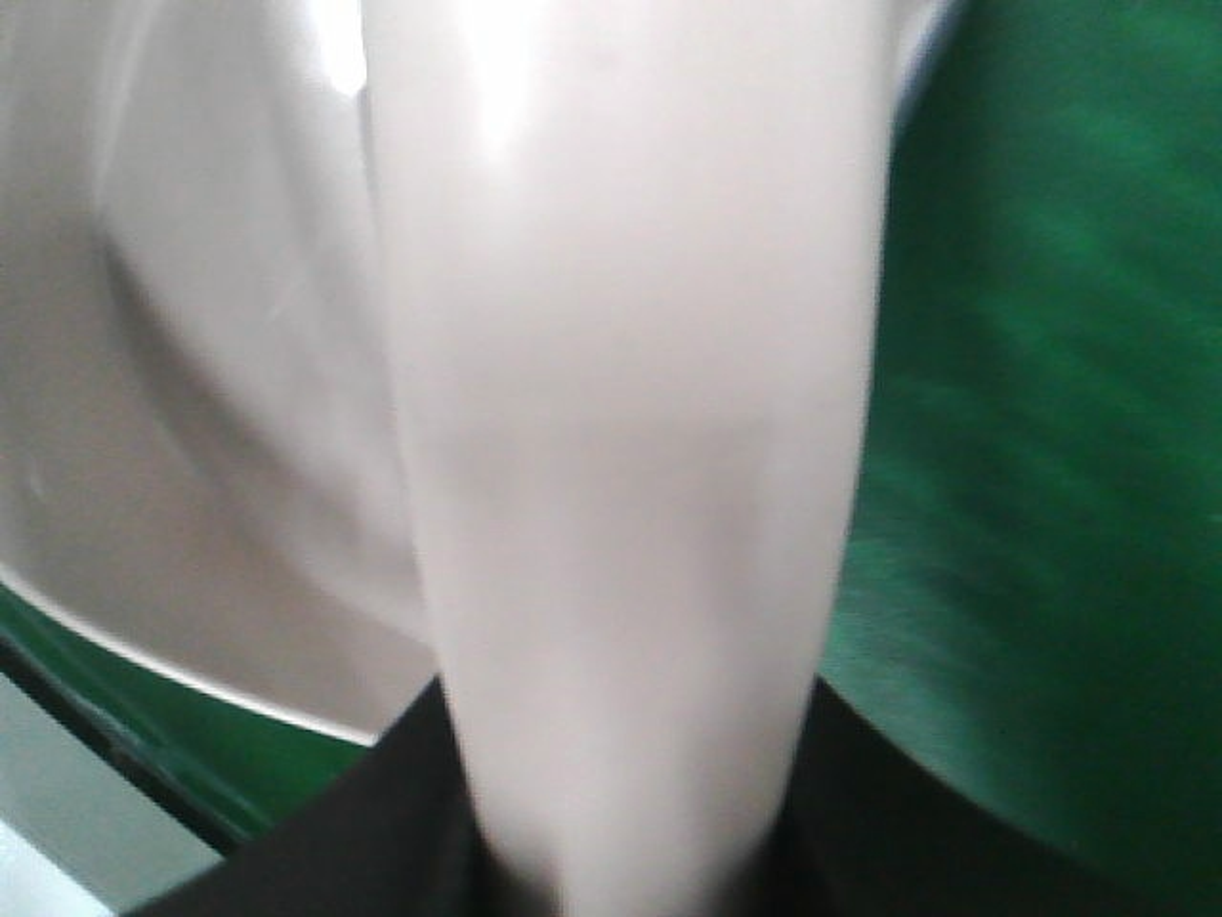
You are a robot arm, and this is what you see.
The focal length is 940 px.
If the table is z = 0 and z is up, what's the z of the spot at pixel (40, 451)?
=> 3.7 cm.
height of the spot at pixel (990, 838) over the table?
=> 13.1 cm.
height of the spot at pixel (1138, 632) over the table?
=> 0.0 cm.
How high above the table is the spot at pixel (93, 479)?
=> 2.9 cm.
